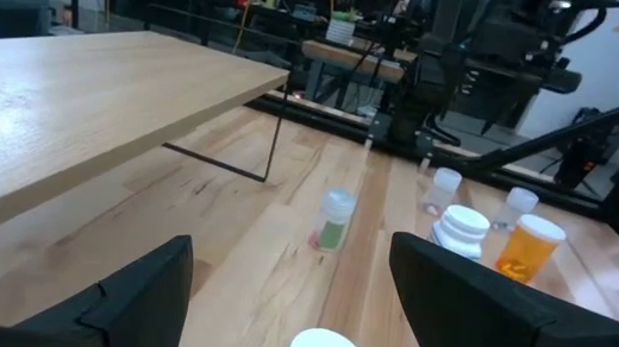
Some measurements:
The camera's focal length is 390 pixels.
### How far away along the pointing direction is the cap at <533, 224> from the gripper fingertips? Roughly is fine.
0.28 m

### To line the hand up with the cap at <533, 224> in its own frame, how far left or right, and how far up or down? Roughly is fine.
0.29 m to the right, then 0.13 m down

